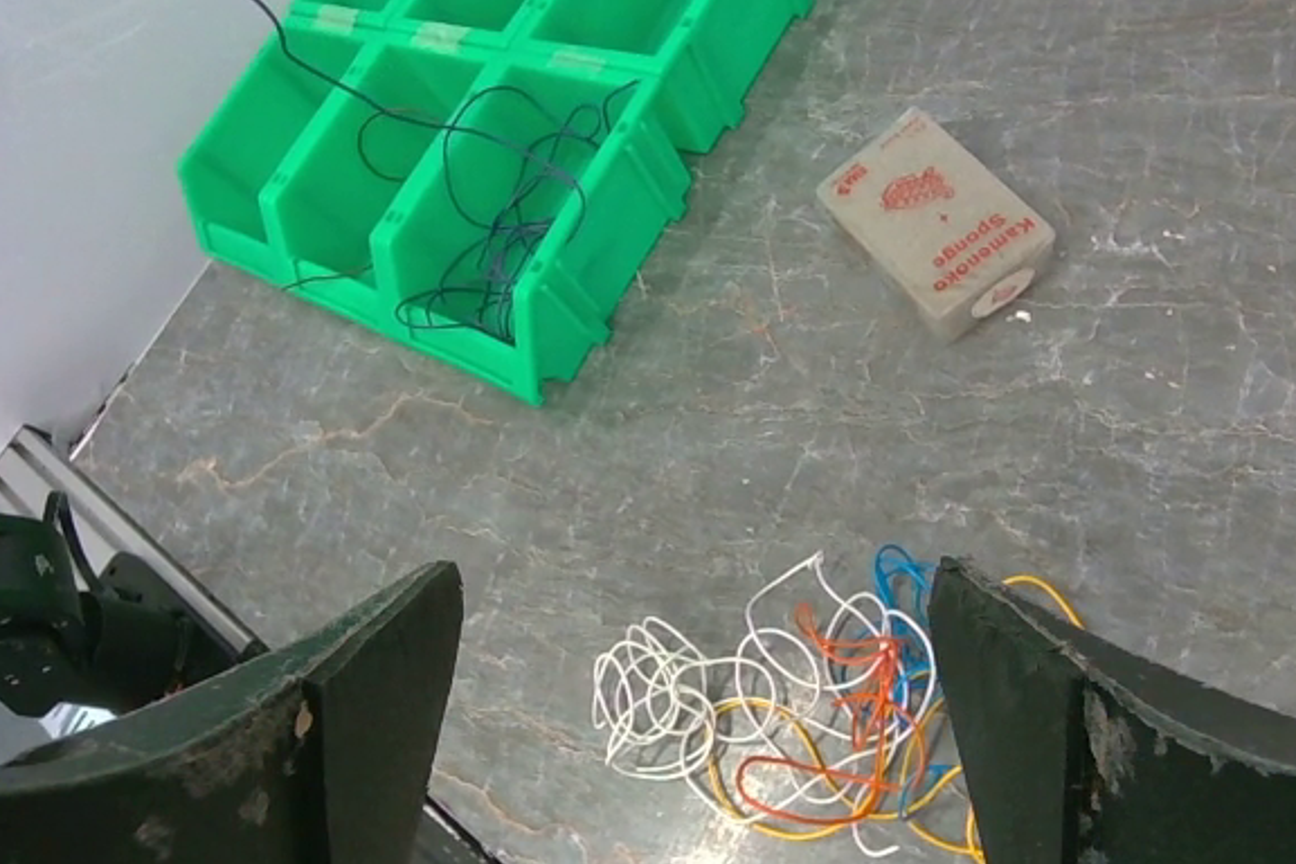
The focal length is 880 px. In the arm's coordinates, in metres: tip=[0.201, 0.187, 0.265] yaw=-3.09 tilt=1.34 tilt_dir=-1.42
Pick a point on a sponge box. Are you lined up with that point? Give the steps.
Sponge box: at (934, 223)
Where the gripper would land, going straight down: (927, 761)
Gap right in the image ≈ 0.036 m
Gap up in the image ≈ 0.243 m
Image right, in the arm's axes = (cos(yaw), sin(yaw)) = (cos(-3.09), sin(-3.09)) = (-0.999, -0.052)
Image up, in the arm's axes = (-sin(yaw), cos(yaw)) = (0.052, -0.999)
Move = gap right * image right + gap up * image up = 0.036 * (-0.999, -0.052) + 0.243 * (0.052, -0.999) = (-0.023, -0.245) m
Target = tip + move = (0.201, 0.187) + (-0.023, -0.245) = (0.178, -0.058) m
Length of the move = sqrt((-0.023)^2 + (-0.245)^2) = 0.246 m
Lined up (within 0.02 m)? 0.246 >= 0.02, so no
